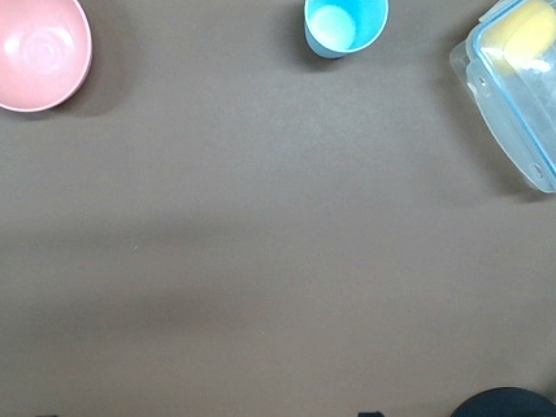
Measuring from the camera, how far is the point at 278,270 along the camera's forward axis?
57.5cm

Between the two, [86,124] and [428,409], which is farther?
[428,409]

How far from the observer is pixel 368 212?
57.4 cm

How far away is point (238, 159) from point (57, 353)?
1.029 ft

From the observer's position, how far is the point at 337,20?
54.6cm

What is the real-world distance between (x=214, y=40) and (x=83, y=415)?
46.2 cm

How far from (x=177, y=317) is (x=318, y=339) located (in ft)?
0.55

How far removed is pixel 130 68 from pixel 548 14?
1.376 feet

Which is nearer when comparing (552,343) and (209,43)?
(209,43)

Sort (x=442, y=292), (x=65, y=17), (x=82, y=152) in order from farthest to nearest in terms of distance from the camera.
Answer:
(x=442, y=292), (x=82, y=152), (x=65, y=17)

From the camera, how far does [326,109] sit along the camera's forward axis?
1.839 feet

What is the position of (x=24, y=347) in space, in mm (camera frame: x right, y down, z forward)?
(-301, 165, 567)

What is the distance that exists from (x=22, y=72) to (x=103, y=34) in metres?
0.09

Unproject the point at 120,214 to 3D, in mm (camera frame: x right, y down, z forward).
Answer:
(-178, 8, 558)

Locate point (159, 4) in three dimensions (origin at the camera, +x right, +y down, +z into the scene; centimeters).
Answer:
(-12.7, -21.7, 53.9)

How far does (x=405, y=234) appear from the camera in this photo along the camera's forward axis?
57.9 centimetres

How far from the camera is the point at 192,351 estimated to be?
1.898ft

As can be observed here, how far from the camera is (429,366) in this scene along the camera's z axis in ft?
1.96

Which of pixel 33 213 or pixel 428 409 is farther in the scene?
pixel 428 409

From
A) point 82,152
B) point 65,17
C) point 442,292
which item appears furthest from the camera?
point 442,292

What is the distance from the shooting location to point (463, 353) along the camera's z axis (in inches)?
23.52

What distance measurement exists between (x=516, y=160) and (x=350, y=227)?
18.1cm

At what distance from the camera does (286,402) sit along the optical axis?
0.59 m
